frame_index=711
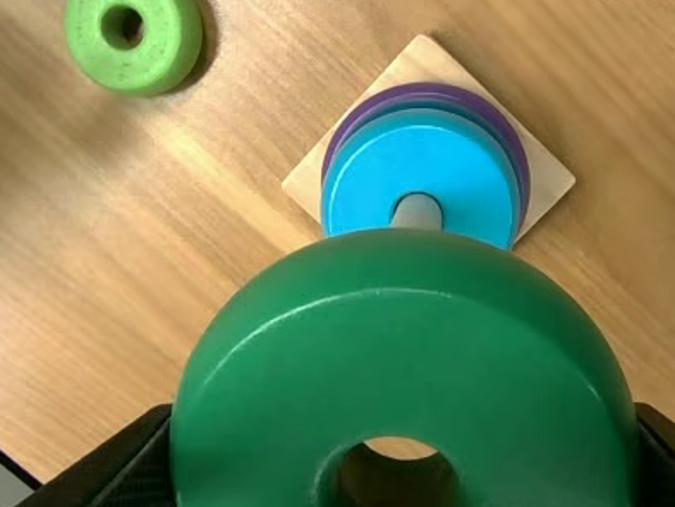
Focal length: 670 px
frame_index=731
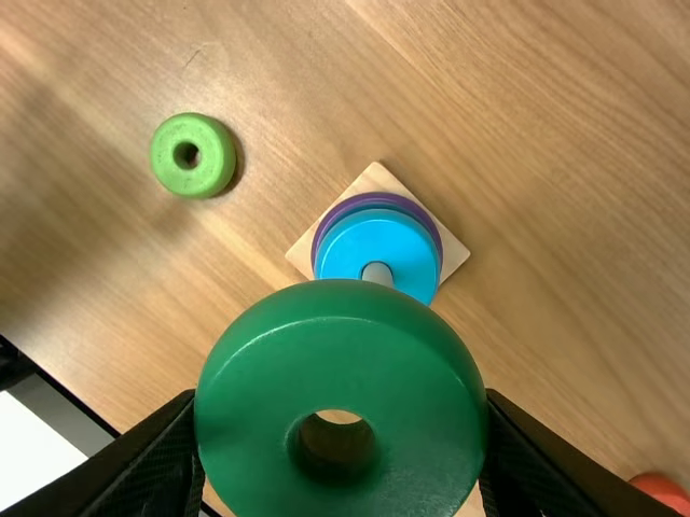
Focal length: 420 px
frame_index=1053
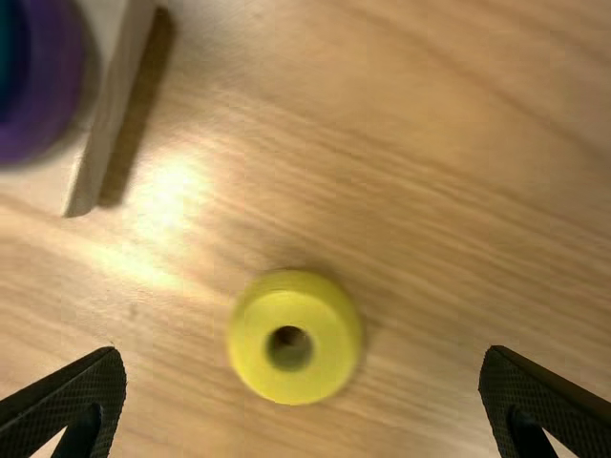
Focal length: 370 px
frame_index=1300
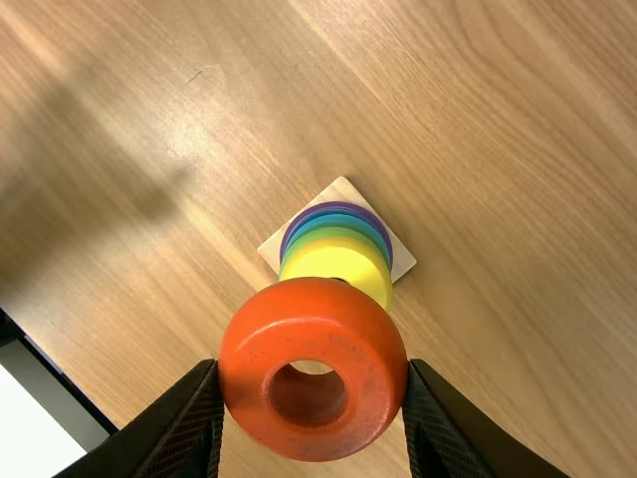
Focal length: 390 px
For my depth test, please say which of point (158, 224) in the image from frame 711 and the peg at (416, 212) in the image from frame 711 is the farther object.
point (158, 224) in the image from frame 711

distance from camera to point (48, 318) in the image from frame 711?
approximately 32.6 cm

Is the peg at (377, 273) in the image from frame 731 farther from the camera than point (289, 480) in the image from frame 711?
yep

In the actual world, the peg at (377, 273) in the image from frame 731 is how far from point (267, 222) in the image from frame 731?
approximately 11.5 cm

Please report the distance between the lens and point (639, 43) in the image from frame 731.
approximately 24.4 cm

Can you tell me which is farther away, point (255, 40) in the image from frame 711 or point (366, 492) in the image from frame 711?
point (255, 40) in the image from frame 711

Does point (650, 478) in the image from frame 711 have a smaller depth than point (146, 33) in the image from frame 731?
yep

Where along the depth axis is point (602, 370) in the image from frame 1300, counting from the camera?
approximately 29.9 cm

